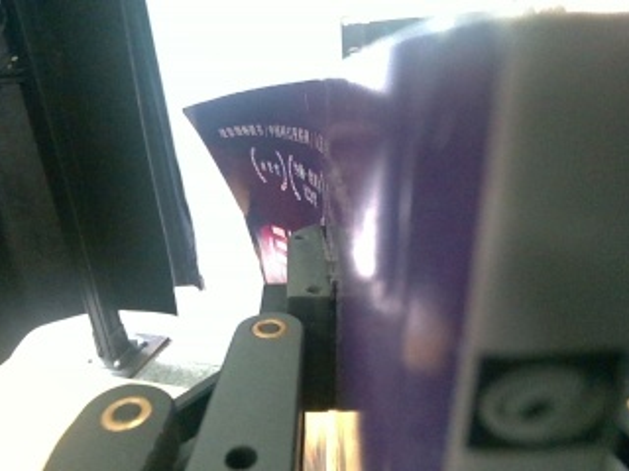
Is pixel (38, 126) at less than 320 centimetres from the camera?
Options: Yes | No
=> Yes
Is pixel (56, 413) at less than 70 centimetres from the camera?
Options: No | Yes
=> Yes
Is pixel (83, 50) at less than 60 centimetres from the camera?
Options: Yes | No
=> No
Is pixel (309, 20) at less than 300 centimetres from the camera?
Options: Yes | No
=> Yes
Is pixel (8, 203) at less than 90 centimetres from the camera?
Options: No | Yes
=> No
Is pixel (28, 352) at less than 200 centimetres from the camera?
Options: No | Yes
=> Yes
